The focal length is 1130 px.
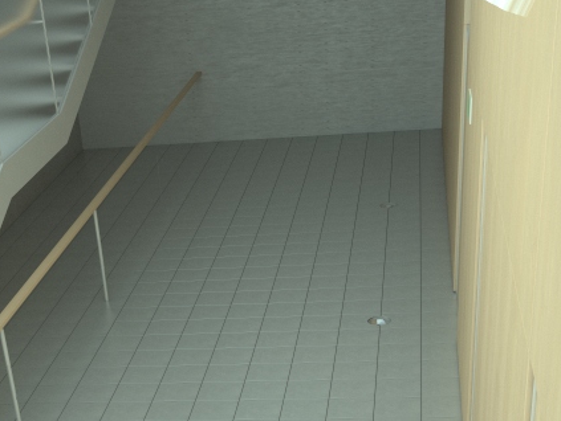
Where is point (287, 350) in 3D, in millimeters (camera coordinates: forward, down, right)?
(9009, 1050, 64)

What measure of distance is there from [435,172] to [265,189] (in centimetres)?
190

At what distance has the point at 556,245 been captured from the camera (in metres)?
3.01

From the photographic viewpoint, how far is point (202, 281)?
10.7 meters

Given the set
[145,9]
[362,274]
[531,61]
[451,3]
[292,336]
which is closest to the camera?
[531,61]

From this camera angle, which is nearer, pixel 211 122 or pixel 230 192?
pixel 230 192

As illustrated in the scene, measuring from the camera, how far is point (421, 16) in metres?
15.3

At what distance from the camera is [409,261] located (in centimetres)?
1082

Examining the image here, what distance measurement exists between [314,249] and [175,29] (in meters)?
5.20

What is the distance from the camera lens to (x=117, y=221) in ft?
41.8

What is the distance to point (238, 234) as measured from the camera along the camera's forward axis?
12.0 meters

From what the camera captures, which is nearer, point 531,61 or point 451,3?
point 531,61

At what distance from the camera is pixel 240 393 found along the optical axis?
8280 mm

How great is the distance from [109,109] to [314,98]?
2684 millimetres

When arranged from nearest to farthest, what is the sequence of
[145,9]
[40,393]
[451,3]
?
[40,393], [451,3], [145,9]

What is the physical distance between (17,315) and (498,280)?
20.3 feet

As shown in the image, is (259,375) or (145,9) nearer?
(259,375)

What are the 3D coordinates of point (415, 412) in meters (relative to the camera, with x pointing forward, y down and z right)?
(7.81, 1.33, 0.94)

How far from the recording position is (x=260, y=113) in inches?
620

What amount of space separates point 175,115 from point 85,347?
6906 millimetres

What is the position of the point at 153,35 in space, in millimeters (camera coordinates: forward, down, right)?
(15631, -2080, -1625)

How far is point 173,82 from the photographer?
15.8 metres

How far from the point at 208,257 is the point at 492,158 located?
6038 mm
